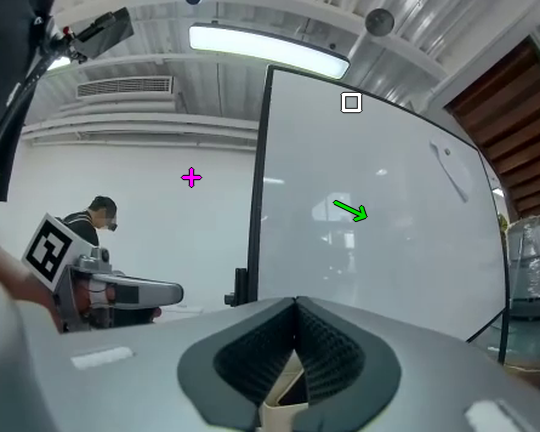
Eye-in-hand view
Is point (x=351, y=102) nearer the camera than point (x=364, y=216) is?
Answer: no
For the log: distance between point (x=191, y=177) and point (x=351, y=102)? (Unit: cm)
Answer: 218.8 centimeters
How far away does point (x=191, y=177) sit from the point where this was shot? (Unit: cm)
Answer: 226.8 centimeters
